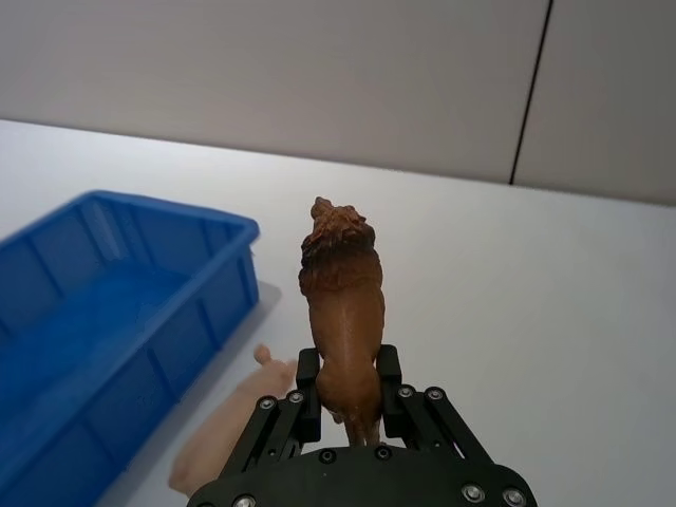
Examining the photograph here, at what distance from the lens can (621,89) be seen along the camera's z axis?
1.276 ft

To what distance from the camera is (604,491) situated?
8.58 inches

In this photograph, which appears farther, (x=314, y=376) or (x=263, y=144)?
(x=263, y=144)

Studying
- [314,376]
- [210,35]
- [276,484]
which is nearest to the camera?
[276,484]

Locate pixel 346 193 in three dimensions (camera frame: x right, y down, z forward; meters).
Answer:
(0.012, -0.070, 0.483)

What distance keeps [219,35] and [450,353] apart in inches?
18.41

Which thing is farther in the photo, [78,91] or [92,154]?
[78,91]

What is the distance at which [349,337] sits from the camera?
158 mm

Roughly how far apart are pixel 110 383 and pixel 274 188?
329 millimetres

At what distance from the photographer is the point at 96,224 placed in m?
0.367

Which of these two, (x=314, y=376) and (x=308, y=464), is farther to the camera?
(x=314, y=376)

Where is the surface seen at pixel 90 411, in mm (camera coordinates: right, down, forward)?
(-120, 77, 202)

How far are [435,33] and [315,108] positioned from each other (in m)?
0.169

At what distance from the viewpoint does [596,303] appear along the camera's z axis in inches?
12.75

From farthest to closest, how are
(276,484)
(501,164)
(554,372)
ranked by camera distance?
(501,164) > (554,372) > (276,484)

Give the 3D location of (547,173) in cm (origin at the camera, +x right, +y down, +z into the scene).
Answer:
(23.6, -9.0, 46.2)

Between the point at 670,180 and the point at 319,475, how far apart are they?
48.0 cm

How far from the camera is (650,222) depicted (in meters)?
0.406

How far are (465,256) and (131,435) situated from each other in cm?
29.5

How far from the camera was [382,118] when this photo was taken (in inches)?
19.72

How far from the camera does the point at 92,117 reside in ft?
2.226

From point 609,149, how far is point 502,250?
16.9 centimetres

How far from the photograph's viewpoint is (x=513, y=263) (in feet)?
1.210
